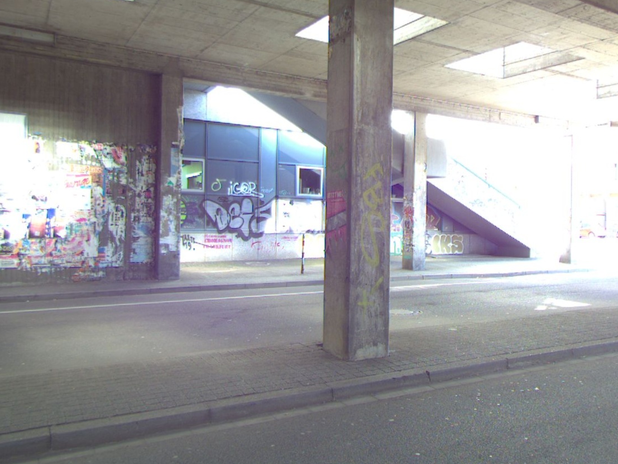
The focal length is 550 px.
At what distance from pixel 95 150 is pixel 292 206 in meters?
7.25

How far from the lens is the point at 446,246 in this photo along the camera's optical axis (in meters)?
21.1

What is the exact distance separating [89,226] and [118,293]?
2190mm

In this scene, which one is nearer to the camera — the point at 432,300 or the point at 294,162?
the point at 432,300

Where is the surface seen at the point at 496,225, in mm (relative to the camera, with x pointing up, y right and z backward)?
(233, 6967, -19970)

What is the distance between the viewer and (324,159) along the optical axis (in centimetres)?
550

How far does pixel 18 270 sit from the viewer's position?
11.5 meters

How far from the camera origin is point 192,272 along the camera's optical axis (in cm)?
1325

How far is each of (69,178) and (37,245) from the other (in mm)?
1451

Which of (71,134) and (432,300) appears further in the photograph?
(71,134)

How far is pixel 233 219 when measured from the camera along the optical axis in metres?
17.1

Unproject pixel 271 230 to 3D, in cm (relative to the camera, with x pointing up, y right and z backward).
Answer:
(6, -117, -1776)

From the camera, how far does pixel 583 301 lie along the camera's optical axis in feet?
31.0

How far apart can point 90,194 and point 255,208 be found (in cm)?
615

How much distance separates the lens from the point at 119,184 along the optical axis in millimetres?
12267

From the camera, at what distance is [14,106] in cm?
1131

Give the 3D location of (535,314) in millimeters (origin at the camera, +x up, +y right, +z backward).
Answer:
(-1107, 3172, -7509)

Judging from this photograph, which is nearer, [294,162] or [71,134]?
[71,134]

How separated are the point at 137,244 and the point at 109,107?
291cm

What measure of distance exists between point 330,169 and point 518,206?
1683cm

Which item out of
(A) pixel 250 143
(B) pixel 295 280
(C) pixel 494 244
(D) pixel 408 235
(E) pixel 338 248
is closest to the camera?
(E) pixel 338 248

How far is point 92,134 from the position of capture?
472 inches

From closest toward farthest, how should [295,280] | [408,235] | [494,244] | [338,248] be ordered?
[338,248] < [295,280] < [408,235] < [494,244]
